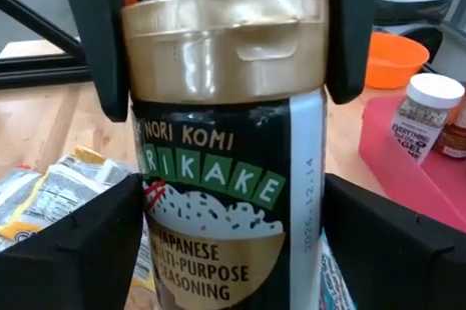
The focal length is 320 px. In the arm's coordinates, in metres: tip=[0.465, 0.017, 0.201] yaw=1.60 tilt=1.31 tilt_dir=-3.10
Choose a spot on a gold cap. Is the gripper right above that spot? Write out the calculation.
Gold cap: at (227, 46)
Spot straight below the gripper: below the image
Error right in the image ~ -0.001 m
Error up in the image ~ -0.013 m, after correcting for the viewing angle (in raw pixels, the point is above the landing spot)
Image right, in the arm's axes = (cos(yaw), sin(yaw)) = (cos(1.60), sin(1.60)) = (-0.029, 1.000)
Image up, in the arm's axes = (-sin(yaw), cos(yaw)) = (-1.000, -0.029)
Move = error right * image right + error up * image up = -0.001 * (-0.029, 1.000) + (-0.013) * (-1.000, -0.029) = (0.013, -0.001) m
Target = tip + move = (0.465, 0.017) + (0.013, -0.001) = (0.478, 0.016) m
Length of the move = sqrt(0.013**2 + (-0.001)**2) = 0.013 m
Lined up (within 0.02 m)? 0.013 < 0.02, so yes
